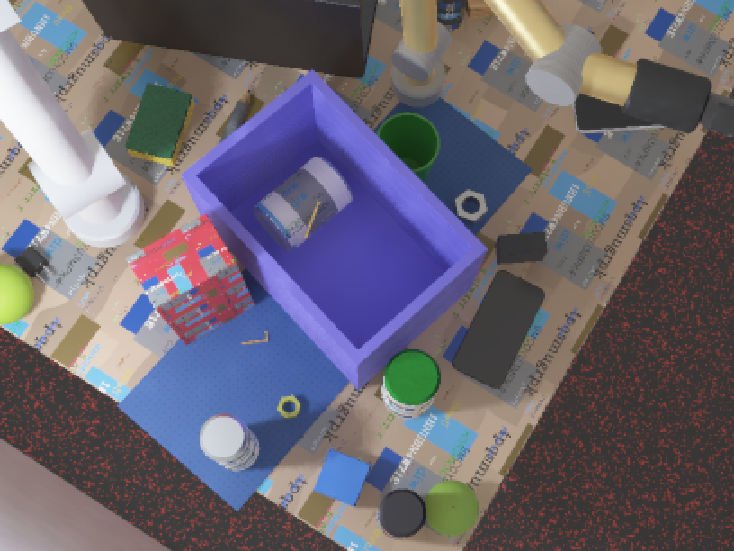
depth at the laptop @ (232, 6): 1.2 meters.
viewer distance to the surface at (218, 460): 1.1 meters.
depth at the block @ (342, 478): 1.2 meters.
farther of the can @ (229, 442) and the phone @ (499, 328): The phone.
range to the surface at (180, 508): 2.0 meters.
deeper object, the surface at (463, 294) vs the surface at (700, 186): The surface at (700, 186).
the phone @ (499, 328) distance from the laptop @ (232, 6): 0.5 meters.
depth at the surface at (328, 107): 1.2 meters.
